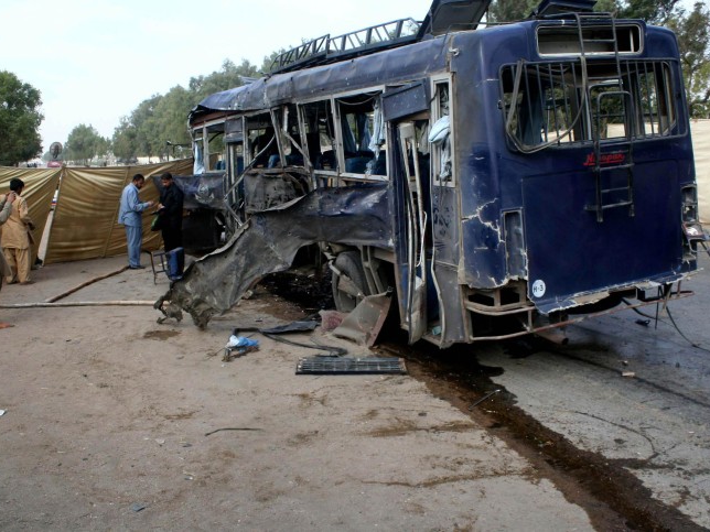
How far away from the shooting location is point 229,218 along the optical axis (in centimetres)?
1072

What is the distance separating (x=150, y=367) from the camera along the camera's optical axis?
266 inches

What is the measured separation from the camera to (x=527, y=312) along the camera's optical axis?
5563 millimetres

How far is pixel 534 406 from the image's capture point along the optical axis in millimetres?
5278

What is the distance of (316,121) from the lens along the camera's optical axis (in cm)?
819

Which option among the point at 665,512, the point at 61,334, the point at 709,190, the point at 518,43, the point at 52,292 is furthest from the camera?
the point at 709,190

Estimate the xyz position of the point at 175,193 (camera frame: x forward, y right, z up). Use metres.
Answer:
(10.82, -2.88, 1.17)

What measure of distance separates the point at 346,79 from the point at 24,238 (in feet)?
22.8

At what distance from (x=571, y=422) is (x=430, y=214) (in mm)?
2174

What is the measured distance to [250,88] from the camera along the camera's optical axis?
380 inches

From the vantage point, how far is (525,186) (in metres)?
5.28

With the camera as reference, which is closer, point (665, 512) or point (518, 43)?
point (665, 512)

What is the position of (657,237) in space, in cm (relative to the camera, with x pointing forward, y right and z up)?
(590, 267, 25)

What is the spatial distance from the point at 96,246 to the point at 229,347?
26.2 feet

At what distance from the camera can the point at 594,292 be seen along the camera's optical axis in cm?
563

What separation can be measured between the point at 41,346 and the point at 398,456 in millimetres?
4888

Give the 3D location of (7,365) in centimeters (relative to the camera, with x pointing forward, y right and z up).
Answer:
(693, -358, -102)

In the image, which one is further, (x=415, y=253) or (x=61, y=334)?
(x=61, y=334)

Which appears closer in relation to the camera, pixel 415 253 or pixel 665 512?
pixel 665 512

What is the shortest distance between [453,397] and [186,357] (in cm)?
293

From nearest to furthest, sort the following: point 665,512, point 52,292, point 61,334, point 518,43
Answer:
point 665,512
point 518,43
point 61,334
point 52,292

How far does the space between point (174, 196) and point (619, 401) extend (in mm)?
7760

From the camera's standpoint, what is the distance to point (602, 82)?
18.5ft
